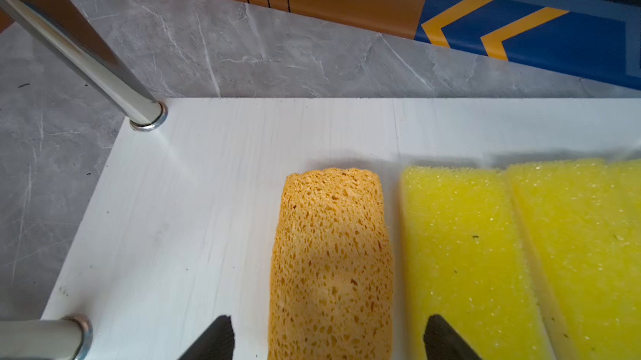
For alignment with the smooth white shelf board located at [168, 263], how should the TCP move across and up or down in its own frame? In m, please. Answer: 0.108 m to the left and 0.034 m down.
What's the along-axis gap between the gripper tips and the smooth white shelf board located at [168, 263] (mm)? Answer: 69 mm.
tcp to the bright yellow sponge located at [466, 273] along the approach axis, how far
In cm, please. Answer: 4.8 cm.
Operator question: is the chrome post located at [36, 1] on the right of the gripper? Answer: No.
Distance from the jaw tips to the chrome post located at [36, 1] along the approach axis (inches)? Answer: 4.0 in.
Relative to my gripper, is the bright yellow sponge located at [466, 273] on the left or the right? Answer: Right.
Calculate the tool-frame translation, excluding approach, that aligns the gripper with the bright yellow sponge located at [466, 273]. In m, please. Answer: 0.079 m to the right and 0.023 m down.
